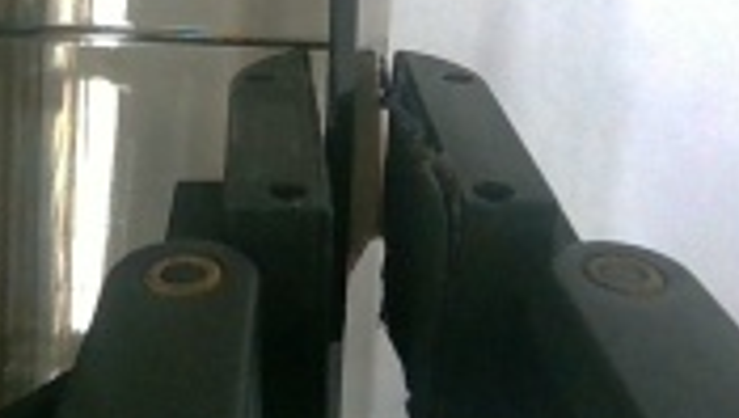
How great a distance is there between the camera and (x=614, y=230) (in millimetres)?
147

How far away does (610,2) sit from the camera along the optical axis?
0.14 metres

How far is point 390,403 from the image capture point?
0.514ft

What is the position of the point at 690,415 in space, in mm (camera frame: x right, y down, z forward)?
(20, 13, 61)

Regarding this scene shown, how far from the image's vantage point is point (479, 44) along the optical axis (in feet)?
0.47

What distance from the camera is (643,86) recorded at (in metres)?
0.14

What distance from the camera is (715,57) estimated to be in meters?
0.14

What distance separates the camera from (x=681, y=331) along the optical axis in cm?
7.0

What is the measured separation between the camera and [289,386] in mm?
82

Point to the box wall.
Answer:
(352, 149)
